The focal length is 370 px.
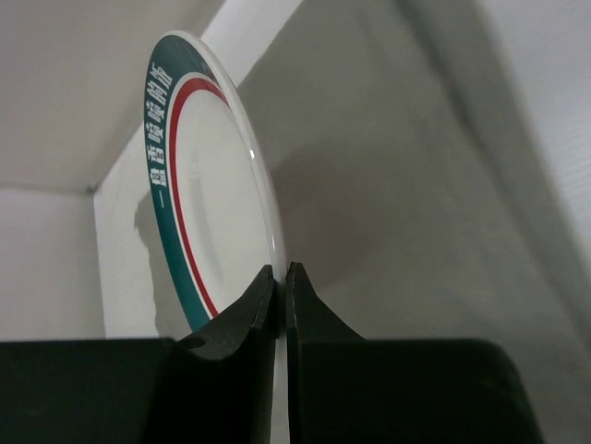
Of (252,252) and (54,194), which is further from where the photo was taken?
(54,194)

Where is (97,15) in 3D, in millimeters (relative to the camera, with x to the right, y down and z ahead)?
(-245, -257, 442)

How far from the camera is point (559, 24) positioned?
195 mm

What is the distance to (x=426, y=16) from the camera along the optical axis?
0.24 m

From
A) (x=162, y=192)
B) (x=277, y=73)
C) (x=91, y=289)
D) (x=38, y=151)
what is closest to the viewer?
(x=162, y=192)

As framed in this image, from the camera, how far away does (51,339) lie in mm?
714

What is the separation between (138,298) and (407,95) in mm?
529

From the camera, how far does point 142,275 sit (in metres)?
0.59

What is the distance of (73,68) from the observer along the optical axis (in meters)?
0.51

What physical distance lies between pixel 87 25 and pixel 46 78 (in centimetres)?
11.8

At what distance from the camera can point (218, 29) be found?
448mm

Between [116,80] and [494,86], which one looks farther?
[116,80]

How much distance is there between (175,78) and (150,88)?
0.03 m

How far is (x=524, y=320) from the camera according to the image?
0.20 metres

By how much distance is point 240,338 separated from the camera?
0.251ft

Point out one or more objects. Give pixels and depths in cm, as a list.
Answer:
- mat (416, 185): 24.4 cm

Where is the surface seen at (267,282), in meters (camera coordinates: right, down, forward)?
(-0.010, 0.019, 0.119)

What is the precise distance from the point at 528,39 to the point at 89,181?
84.3cm
